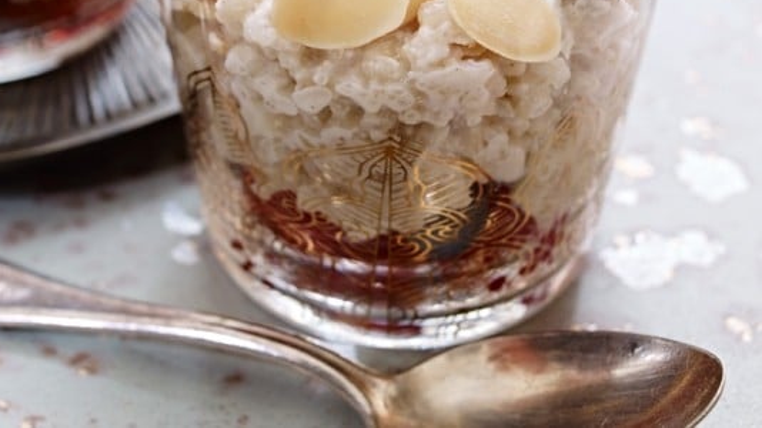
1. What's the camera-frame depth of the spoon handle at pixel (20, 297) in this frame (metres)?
~0.356 m
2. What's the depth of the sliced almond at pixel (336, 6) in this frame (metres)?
~0.304 m
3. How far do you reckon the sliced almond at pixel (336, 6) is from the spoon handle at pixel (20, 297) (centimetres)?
~8.3 cm
